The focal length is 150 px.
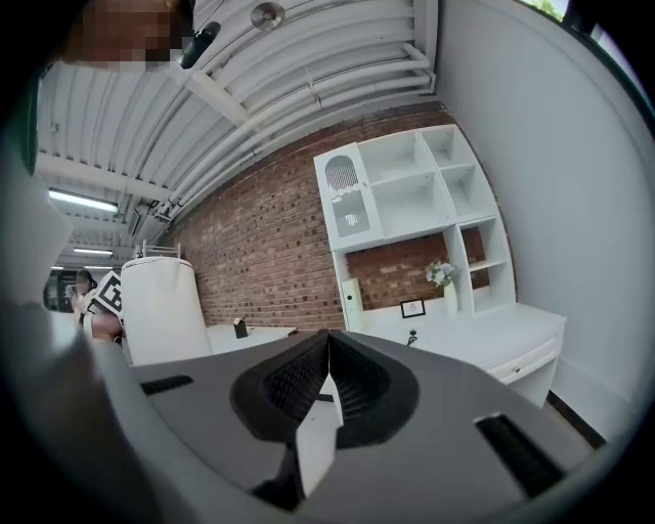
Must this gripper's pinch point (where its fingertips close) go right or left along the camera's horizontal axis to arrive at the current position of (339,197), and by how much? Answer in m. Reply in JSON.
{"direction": "right", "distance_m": 0.074}

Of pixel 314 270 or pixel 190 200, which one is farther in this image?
pixel 190 200

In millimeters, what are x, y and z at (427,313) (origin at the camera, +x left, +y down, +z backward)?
(-671, 387, -912)

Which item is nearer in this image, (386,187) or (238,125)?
(386,187)

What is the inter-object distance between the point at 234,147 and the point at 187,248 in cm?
184.3

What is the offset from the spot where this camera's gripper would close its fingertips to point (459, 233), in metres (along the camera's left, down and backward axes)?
(-0.712, -0.176, -0.580)

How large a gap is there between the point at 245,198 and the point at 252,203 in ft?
0.554

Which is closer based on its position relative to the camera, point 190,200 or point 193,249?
point 190,200

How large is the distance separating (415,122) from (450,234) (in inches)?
45.80

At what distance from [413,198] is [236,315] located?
83.55 inches

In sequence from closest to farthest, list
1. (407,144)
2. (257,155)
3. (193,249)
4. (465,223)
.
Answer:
(465,223) < (407,144) < (257,155) < (193,249)

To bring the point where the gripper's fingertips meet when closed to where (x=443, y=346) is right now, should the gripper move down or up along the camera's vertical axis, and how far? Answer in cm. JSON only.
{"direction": "down", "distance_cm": 32.6}

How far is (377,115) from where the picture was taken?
46.87 inches

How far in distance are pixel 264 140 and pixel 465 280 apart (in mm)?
2217

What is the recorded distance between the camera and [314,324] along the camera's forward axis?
127.4cm

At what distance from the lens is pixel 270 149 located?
155.6 cm

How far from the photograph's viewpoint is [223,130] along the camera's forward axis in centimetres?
139.9

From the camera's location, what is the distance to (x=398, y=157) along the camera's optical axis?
1027mm

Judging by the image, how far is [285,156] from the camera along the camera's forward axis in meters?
1.509

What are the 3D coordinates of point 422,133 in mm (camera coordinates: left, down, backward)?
(-626, -822, -776)

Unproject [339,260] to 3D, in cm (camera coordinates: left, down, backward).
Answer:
(-6.9, 2.4, -97.4)

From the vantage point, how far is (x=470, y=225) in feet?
2.412

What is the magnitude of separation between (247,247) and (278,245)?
44.5 cm

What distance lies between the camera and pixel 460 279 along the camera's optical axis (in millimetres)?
755

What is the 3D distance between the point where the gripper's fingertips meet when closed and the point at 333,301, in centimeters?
116.8

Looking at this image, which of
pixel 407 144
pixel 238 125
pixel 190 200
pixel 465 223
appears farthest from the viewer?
pixel 190 200

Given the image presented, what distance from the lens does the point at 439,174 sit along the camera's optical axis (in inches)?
28.60
